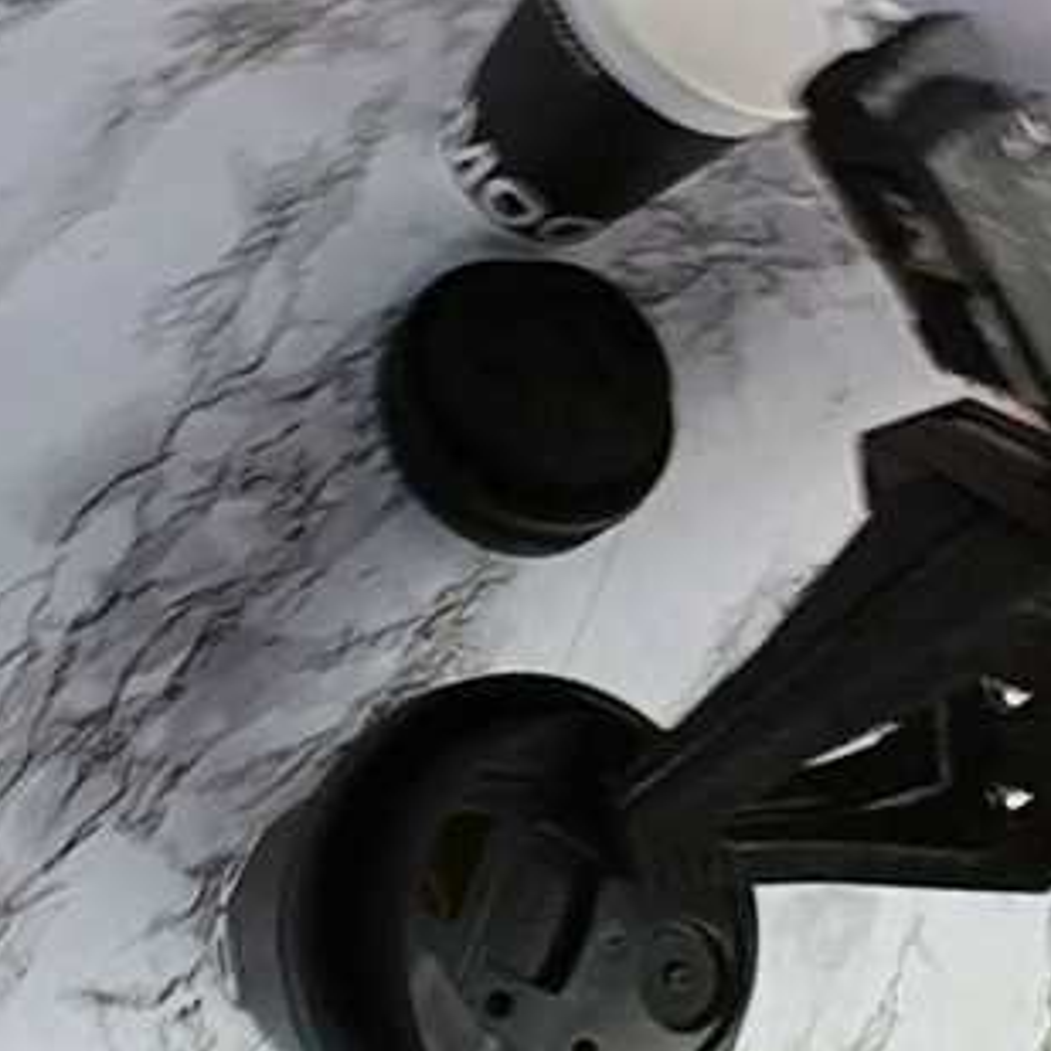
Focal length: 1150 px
Compared to 5 cm, is the black lid seen at (525, 372) wider? Answer: Yep
